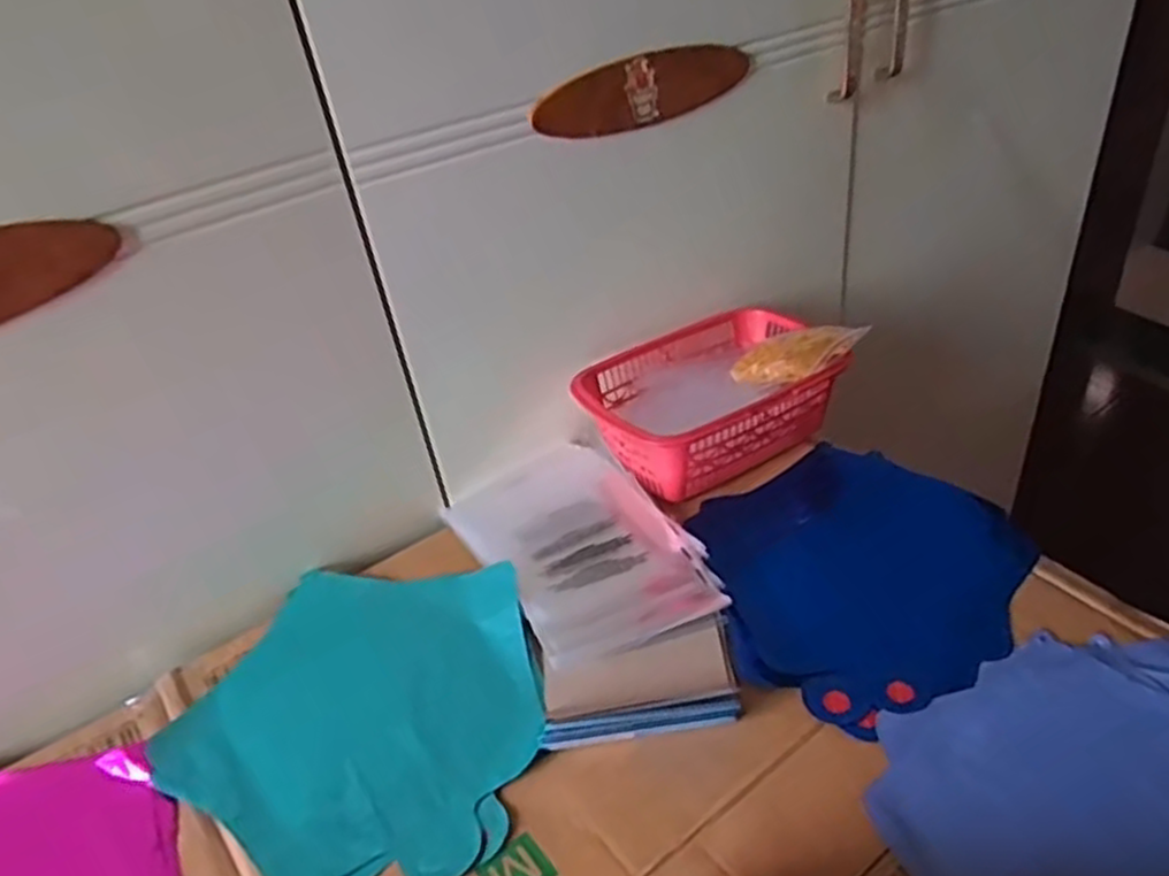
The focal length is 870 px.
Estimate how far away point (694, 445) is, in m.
0.70
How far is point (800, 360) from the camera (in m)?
0.71
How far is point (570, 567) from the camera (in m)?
0.63
